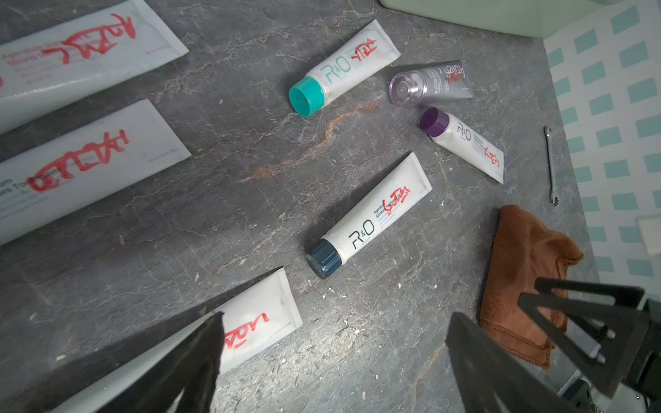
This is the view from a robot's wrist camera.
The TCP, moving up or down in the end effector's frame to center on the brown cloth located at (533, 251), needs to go 11.8 centimetres down.
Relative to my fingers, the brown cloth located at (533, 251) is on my right.
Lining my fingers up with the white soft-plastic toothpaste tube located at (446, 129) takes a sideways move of 13.3 centimetres to the right.
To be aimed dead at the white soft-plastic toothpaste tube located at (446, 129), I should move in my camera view up.
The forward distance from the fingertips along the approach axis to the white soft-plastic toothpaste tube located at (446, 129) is 21.2 centimetres.
